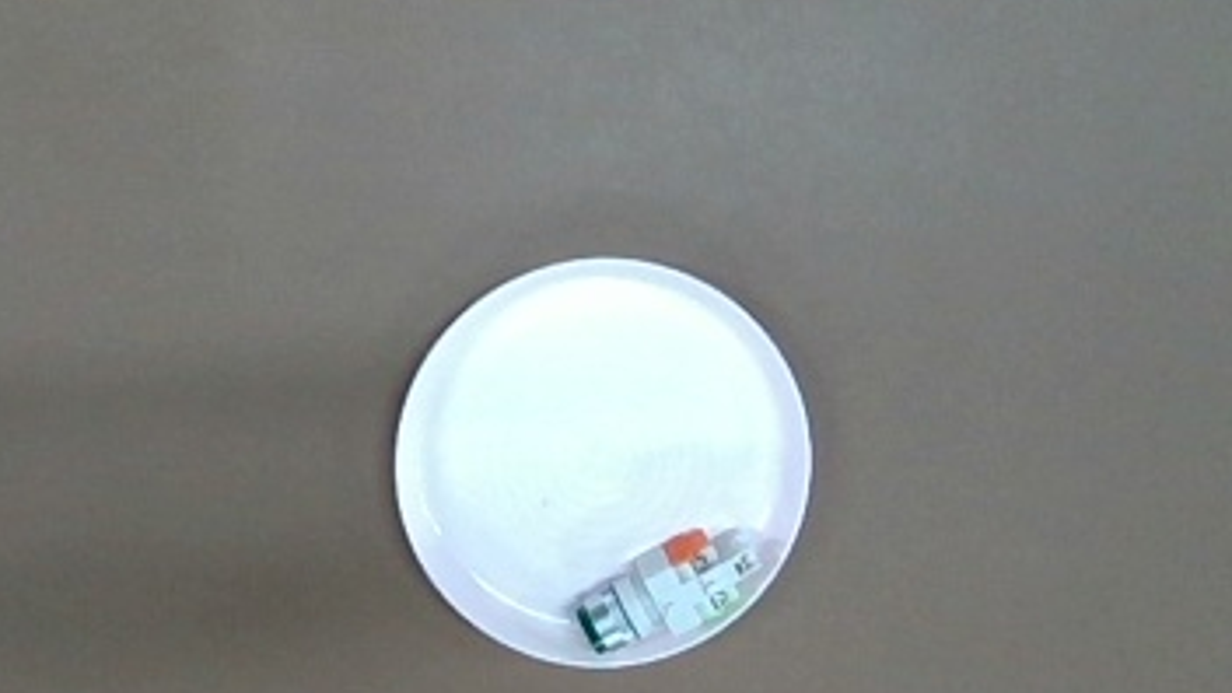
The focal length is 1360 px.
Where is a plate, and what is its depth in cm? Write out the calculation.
Position in the image: (603, 411)
Edges: (397, 463), (810, 463)
Size in the image = 810 − 397 = 413 px
Real size ≈ 18.4 cm
Distance from the camera = focal length × real size ÷ size in the image = 1360 × 18.4 ÷ 413 = 60.6 cm
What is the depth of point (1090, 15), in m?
0.59
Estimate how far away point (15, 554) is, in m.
0.62
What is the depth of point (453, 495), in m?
0.62
